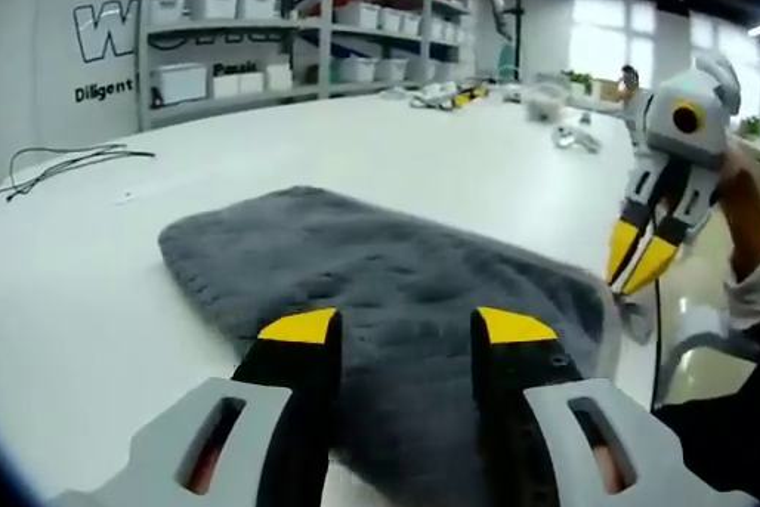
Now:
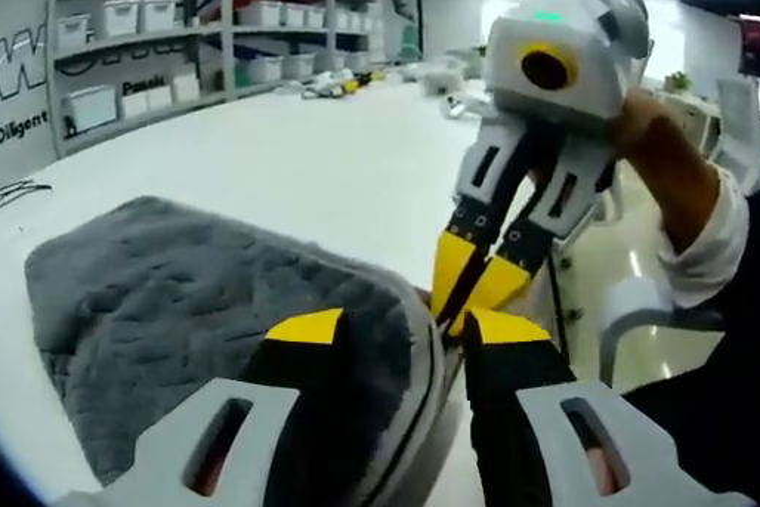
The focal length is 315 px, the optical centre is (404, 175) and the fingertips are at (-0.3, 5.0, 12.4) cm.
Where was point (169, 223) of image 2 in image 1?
[359, 218]
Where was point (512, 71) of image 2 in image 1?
[666, 120]
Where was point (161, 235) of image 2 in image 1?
[358, 229]
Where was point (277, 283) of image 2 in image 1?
[495, 277]
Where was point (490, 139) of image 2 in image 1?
[644, 166]
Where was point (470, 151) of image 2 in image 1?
[632, 173]
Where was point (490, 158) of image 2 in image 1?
[644, 178]
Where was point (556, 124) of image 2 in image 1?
[686, 159]
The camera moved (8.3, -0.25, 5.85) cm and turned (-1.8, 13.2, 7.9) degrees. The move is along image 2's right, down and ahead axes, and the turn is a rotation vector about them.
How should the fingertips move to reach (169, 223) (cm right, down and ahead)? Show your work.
Match in image 1: (359, 218)
Lens distortion: too large to triangulate
Depth by eye ≈ 19.2 cm
Right of the camera ≈ -18.3 cm
Down from the camera ≈ 3.8 cm
From the fingertips = (right, down, depth) − fingertips = (-18.3, 3.8, 19.2) − (-0.3, 5.0, 12.4) = (-18.0, -1.2, 6.8) cm
Is that point where the fingertips would close? no
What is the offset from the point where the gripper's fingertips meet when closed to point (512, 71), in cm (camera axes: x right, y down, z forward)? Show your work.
Match in image 1: (666, 120)
Lens distortion: too large to triangulate
Depth by eye ≈ 13.9 cm
Right of the camera ≈ 5.2 cm
Down from the camera ≈ -5.0 cm
From the fingertips = (right, down, depth) − fingertips = (5.2, -5.0, 13.9) − (-0.3, 5.0, 12.4) = (5.5, -10.0, 1.5) cm
Is that point where the fingertips would close? no
